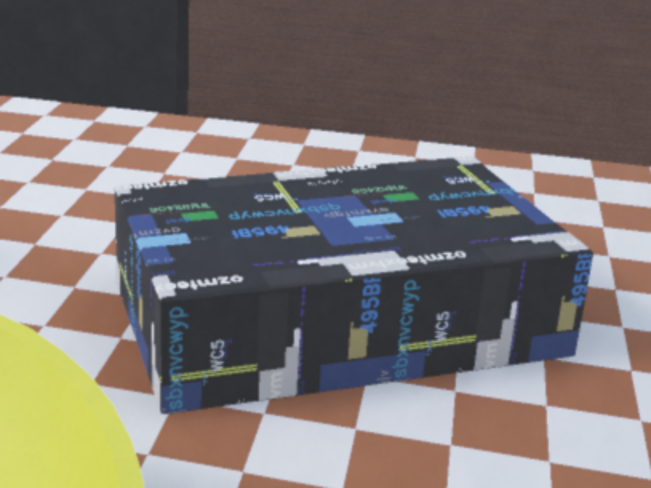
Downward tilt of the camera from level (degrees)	27°
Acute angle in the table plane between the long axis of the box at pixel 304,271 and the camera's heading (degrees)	68°
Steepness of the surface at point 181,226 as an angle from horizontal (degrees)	0°
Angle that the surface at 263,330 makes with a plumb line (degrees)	0°
